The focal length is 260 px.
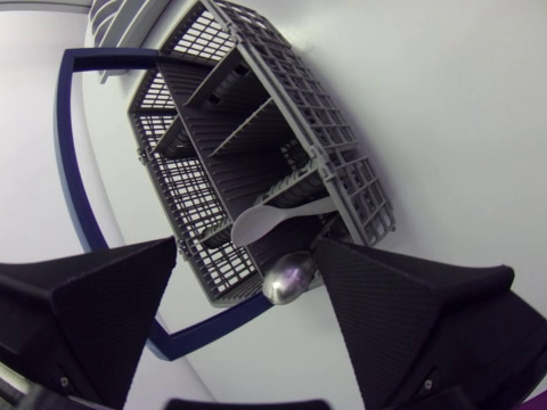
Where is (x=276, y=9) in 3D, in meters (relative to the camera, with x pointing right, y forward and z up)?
(0.009, 0.231, 0.219)

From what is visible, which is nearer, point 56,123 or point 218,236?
point 56,123

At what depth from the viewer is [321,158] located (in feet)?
0.440

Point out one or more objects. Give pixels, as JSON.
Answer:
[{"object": "dividers", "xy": [246, 114]}]

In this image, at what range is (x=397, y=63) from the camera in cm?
18.9

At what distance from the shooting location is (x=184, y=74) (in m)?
0.204

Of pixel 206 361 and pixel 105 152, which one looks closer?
pixel 206 361

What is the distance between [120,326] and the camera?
0.062 meters

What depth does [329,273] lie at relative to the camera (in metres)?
0.108

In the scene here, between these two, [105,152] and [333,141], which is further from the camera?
[105,152]

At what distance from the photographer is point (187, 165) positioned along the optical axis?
263mm

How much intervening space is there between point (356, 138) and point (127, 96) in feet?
1.501

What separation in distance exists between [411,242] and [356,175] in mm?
108

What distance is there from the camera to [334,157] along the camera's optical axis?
0.520 ft

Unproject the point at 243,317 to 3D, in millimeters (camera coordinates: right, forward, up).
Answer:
(-16, 138, -65)

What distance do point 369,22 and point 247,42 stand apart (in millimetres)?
137

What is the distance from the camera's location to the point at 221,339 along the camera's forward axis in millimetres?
433

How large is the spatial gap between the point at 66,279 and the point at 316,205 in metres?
0.166
